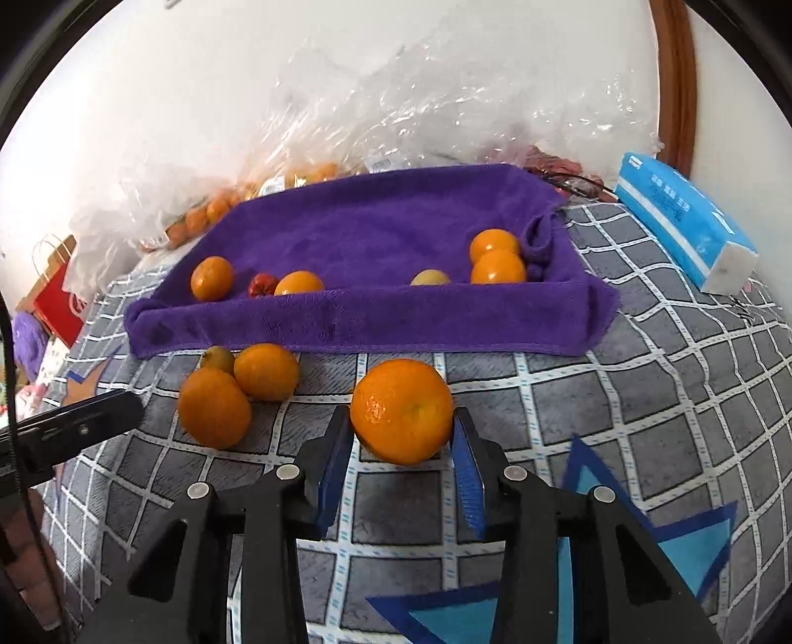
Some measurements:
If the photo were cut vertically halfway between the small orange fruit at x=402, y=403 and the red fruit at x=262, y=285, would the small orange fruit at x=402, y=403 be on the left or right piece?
Right.
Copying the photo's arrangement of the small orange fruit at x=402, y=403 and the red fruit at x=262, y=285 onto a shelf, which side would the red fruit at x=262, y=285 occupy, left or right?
Left.
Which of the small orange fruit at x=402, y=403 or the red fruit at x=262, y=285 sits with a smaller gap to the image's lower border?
The small orange fruit.
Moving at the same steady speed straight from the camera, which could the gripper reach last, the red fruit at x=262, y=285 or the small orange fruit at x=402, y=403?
The red fruit.
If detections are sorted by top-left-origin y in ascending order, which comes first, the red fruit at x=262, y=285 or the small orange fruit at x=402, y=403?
The red fruit.
